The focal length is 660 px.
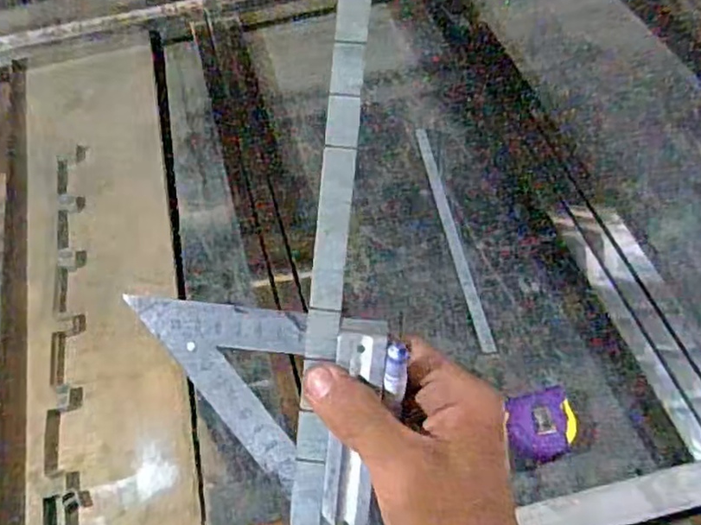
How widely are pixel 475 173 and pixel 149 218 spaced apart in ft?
1.514

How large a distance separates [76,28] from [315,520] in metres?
1.077

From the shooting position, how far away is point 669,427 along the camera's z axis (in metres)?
0.694

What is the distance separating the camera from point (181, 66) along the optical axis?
1100 mm

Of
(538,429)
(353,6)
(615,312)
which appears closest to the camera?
(353,6)

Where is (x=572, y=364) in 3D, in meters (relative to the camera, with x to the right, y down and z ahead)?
(0.252, 0.117, 0.757)

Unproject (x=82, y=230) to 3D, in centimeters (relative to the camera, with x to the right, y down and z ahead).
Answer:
(-37.2, -4.4, 90.2)

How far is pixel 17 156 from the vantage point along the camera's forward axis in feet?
3.189

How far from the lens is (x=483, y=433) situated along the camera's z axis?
29.4 centimetres

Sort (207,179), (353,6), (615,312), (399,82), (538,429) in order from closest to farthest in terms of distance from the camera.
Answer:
1. (353,6)
2. (538,429)
3. (615,312)
4. (207,179)
5. (399,82)

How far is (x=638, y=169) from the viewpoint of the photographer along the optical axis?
3.038 feet

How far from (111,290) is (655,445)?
66.7 cm

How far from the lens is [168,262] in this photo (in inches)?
34.23

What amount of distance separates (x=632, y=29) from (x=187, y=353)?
1093 mm

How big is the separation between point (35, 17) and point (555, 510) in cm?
144.4

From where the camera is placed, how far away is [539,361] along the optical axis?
765 mm

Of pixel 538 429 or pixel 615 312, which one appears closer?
pixel 538 429

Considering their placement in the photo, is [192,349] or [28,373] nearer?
[192,349]

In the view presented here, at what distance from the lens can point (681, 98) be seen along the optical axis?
997 mm

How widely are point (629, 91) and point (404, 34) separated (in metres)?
0.369

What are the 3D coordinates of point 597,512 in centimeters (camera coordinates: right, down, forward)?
(23.5, 23.9, 62.9)

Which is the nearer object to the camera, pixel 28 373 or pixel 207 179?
pixel 28 373

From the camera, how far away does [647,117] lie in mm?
1001
